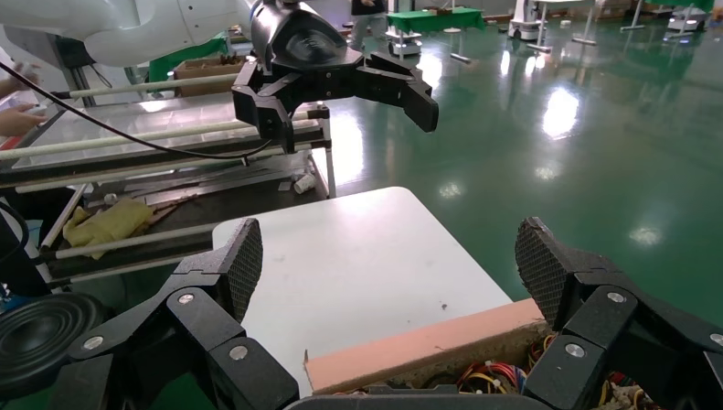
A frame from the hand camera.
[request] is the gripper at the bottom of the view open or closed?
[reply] it's open
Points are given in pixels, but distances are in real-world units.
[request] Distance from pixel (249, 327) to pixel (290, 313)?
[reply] 8.3 cm
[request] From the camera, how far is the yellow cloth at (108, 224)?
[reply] 151.3 cm
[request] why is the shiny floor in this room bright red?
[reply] the floor is actually green, not red.
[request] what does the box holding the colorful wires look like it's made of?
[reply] cardboard
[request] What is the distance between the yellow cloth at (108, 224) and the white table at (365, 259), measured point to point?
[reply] 112.7 cm
